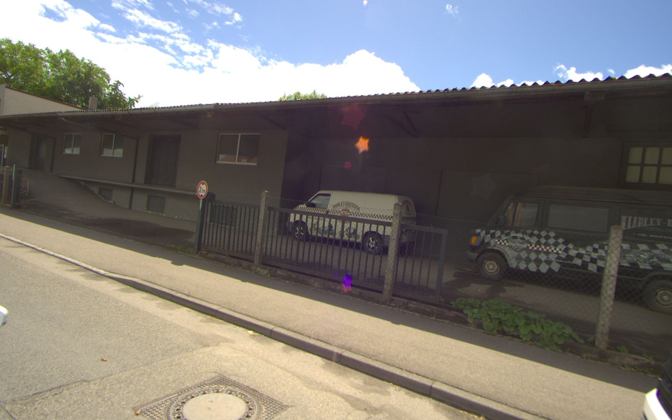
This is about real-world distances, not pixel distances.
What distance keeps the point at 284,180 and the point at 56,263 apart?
803cm

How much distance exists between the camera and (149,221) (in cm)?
1431

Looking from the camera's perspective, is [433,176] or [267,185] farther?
[267,185]

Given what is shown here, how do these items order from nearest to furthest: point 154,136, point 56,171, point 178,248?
1. point 178,248
2. point 154,136
3. point 56,171

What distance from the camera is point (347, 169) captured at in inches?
557

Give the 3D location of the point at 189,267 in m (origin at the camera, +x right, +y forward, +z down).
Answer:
(-3.06, 7.40, 1.16)

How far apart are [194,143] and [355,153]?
8.07 meters

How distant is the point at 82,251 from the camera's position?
8128mm

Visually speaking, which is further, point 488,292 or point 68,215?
point 68,215

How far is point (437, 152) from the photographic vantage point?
12313 millimetres

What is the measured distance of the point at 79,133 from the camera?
2290 cm

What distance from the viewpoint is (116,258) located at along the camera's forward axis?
7.67m

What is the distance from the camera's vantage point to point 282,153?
13984mm

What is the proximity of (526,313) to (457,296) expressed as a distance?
1191mm

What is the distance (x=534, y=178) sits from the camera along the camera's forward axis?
1076 cm

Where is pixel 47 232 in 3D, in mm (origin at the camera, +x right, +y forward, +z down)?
(-8142, 10103, 624)

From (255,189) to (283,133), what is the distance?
2474 millimetres

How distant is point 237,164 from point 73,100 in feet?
118

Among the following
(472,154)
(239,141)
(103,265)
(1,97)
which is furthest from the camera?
(1,97)

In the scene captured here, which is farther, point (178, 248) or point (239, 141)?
point (239, 141)

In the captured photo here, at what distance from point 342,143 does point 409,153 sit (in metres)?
2.95

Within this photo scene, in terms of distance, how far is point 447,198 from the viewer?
12033mm

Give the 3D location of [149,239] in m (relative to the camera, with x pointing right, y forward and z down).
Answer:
(-5.52, 10.56, 0.84)
